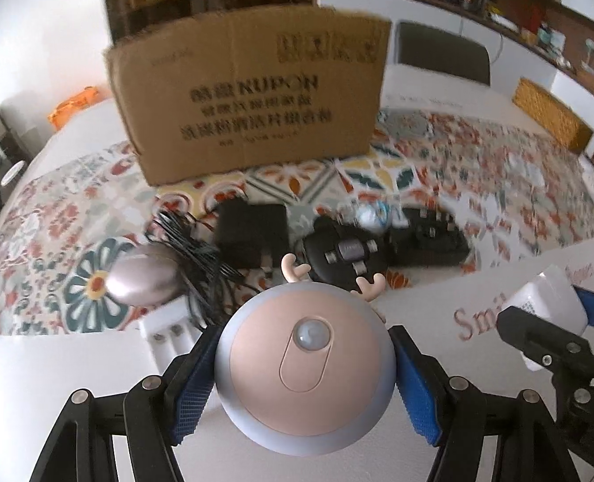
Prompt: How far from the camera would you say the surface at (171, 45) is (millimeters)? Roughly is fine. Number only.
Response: 140

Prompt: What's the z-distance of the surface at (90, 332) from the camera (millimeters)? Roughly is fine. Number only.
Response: 156

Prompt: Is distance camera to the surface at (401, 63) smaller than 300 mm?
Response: No.

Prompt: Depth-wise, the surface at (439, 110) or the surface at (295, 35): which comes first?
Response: surface at (295, 35)

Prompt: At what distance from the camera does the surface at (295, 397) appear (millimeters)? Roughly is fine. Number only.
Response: 81

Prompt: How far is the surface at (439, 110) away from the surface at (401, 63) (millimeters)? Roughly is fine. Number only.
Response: 302

